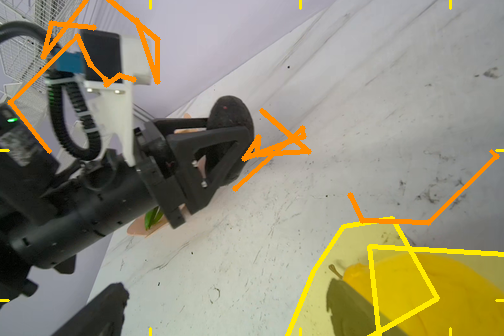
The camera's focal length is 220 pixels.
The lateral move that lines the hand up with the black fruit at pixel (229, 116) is 0.004 metres to the right.
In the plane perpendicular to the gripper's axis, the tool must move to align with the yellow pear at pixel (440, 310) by 0.108 metres to the right and 0.018 metres down.
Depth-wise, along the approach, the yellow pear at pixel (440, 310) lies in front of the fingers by 0.006 metres.
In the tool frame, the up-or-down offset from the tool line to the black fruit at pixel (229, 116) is 0.038 metres up.
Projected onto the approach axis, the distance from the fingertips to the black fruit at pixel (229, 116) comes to 0.154 metres.
